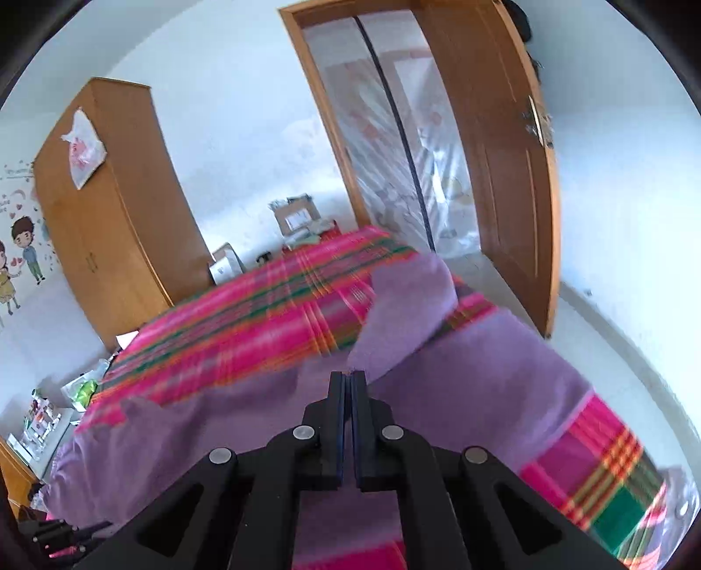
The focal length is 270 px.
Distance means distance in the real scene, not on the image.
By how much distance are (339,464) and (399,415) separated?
135 mm

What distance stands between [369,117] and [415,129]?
1.008 feet

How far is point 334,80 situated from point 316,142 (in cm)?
54.5

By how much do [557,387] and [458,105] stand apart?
1.71m

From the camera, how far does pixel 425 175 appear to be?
159.4 centimetres

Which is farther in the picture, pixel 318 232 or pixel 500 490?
pixel 318 232

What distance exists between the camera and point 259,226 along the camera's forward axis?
1.48m

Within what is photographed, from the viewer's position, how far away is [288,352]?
0.32 m

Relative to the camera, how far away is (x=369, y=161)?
153.9 cm

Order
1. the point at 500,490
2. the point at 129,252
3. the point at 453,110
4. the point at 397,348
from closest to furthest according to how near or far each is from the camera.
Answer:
the point at 500,490
the point at 397,348
the point at 129,252
the point at 453,110

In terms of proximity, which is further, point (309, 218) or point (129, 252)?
point (309, 218)

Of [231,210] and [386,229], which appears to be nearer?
[231,210]

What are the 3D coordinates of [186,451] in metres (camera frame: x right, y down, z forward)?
(-0.142, 0.127, 0.181)

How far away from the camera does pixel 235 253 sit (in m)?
1.54

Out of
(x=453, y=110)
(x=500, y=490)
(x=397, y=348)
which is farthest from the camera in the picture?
(x=453, y=110)

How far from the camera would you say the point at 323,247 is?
0.64m

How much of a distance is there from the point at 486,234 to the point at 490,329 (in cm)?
167.2

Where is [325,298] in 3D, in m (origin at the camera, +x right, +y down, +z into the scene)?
(-0.034, -0.013, 0.405)

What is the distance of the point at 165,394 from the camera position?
0.31 m

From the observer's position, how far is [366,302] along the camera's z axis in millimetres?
359

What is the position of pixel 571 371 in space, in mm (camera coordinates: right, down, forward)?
(182, 52, 159)

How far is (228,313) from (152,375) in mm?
193

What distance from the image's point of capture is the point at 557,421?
0.440ft
